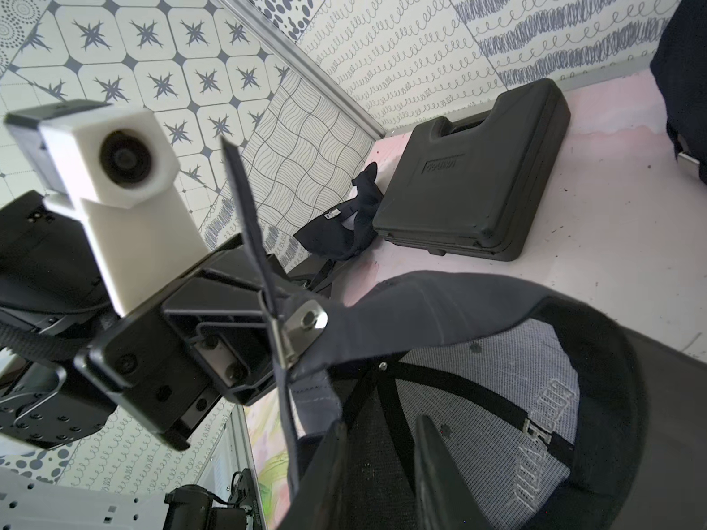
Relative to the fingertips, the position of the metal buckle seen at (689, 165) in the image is higher.
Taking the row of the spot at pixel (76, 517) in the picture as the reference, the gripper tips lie above it.
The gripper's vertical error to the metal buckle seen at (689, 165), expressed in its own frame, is 47 millimetres up.
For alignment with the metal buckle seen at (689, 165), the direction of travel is right.
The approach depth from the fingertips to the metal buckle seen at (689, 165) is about 177 millimetres.
